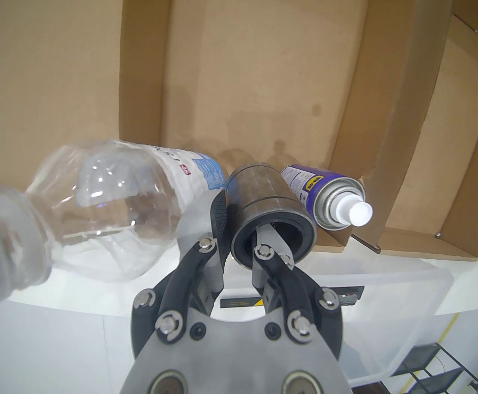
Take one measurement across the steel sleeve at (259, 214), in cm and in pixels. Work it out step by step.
True size ≈ 5.1 cm
Edge pixels: (227, 220), (304, 207)
Apparent size = √((304 - 227)² + (220 - 207)²) = 78 px
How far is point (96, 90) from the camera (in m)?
0.121
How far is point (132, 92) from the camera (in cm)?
13.2
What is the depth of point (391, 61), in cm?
14.7
